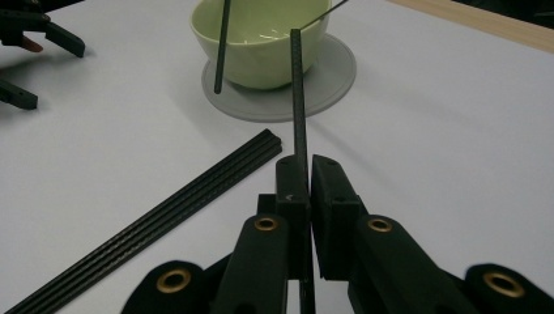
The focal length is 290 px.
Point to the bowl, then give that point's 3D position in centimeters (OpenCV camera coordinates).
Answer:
(261,52), at (-1.1, -7.8, 21.4)

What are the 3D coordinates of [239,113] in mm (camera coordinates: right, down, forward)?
(-33, -40, 259)

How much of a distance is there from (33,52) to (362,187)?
17.80 inches

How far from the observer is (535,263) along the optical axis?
0.17 meters

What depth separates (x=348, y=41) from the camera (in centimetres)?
32.4

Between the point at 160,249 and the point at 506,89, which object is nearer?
the point at 160,249

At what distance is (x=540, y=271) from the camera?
0.16 m

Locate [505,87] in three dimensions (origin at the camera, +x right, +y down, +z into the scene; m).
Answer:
(0.207, -0.063, 0.255)

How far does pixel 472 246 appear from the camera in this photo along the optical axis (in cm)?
17.4

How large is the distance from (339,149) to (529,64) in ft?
0.70

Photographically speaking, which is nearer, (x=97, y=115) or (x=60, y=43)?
(x=97, y=115)

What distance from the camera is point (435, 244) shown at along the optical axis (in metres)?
0.18

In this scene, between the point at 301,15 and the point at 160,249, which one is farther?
the point at 301,15

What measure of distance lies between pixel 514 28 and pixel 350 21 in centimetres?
20.2

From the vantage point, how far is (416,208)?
19.2 cm

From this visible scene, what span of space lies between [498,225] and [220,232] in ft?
0.60

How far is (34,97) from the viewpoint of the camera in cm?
28.4

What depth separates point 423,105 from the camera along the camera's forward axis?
0.822 ft
